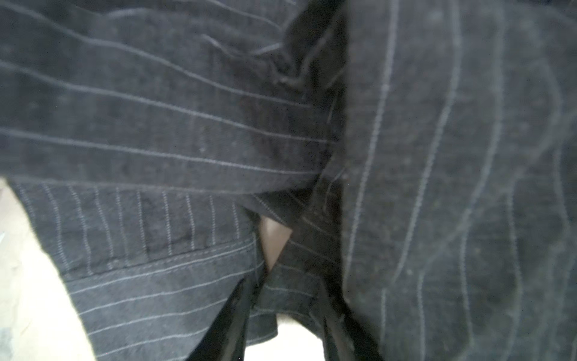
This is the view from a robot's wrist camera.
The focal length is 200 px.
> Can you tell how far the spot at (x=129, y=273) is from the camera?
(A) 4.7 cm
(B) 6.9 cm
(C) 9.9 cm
(C)
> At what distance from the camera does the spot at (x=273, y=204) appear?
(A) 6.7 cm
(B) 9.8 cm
(B)
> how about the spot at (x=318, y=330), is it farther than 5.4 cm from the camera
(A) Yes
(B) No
(A)
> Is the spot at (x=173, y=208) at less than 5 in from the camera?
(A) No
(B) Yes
(B)
